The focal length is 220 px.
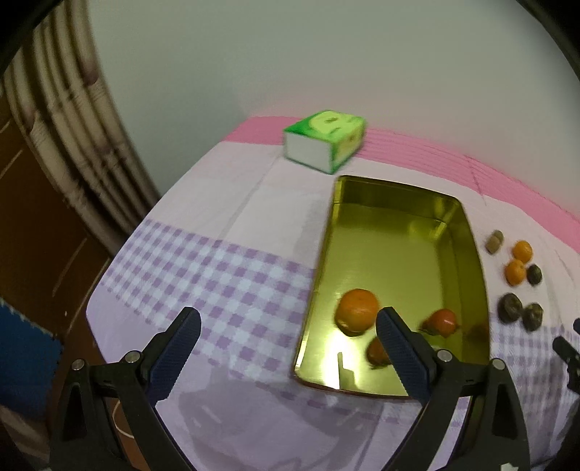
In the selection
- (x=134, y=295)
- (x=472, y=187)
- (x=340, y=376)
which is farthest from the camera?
(x=472, y=187)

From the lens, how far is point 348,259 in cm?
24.2

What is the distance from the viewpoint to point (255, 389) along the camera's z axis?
6.79 inches

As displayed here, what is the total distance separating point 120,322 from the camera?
0.705 ft

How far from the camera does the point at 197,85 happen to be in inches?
18.86

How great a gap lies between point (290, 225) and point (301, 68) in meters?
0.385

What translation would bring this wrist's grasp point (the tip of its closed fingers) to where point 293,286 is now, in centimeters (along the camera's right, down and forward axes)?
(0.5, 0.5, 10.2)

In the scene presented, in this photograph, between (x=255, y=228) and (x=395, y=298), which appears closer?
(x=395, y=298)

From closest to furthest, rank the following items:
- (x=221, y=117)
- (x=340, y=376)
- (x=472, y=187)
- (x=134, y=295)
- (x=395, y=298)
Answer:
1. (x=340, y=376)
2. (x=395, y=298)
3. (x=134, y=295)
4. (x=472, y=187)
5. (x=221, y=117)

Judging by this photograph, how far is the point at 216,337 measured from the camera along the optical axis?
203 mm

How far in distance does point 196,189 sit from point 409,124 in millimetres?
463

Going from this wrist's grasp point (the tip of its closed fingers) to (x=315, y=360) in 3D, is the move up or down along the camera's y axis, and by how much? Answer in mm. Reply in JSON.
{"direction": "down", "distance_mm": 68}

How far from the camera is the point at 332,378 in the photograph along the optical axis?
172 mm

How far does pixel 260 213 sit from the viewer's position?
29.9 cm

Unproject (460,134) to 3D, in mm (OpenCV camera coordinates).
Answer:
(384, -253, 339)

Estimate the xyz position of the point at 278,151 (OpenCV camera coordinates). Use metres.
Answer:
(-0.019, -0.181, 0.396)

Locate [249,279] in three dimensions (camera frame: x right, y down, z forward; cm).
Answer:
(-4.3, 3.5, 24.0)

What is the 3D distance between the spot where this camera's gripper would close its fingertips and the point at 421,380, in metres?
0.087

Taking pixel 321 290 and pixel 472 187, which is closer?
pixel 321 290

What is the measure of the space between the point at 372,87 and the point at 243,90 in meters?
0.320

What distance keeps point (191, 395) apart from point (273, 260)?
0.568 ft

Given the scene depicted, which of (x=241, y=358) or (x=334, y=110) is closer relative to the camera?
(x=241, y=358)

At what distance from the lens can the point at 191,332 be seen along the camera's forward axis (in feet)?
0.305

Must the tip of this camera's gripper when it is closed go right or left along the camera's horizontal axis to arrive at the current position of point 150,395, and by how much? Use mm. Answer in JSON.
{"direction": "left", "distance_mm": 48}

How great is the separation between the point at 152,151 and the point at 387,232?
3.169ft

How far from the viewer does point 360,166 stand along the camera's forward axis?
354 mm

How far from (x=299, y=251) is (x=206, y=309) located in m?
0.124
